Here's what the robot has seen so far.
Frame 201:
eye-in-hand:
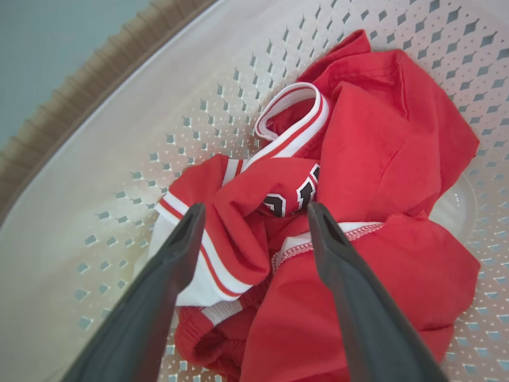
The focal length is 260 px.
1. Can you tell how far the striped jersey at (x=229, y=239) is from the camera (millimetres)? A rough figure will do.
Its depth is about 141 millimetres.
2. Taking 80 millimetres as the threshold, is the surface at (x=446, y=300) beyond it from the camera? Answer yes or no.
yes
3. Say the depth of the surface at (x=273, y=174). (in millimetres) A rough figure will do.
It's 147 millimetres away.
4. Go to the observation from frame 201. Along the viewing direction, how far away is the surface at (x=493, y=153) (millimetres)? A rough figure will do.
It's about 180 millimetres away.
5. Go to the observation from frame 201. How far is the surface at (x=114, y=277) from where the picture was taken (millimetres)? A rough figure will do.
It's roughly 142 millimetres from the lens.
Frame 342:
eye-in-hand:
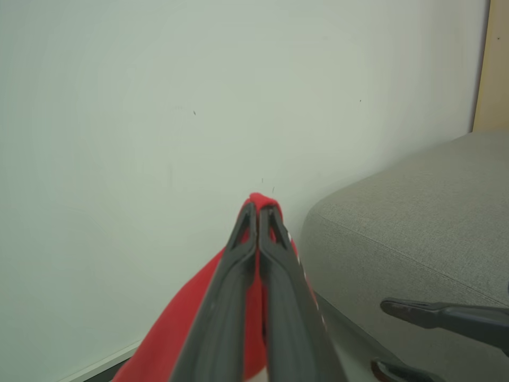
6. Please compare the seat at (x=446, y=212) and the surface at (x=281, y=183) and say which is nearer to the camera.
The seat at (x=446, y=212) is closer.
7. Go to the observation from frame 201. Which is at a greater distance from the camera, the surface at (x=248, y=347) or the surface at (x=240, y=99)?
I think the surface at (x=240, y=99).
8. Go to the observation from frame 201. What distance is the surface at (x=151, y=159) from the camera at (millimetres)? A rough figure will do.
Maybe 138 millimetres.
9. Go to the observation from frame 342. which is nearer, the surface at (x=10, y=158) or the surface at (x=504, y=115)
The surface at (x=10, y=158), I think.
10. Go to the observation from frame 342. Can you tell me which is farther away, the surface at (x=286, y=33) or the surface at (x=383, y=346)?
My answer is the surface at (x=286, y=33).
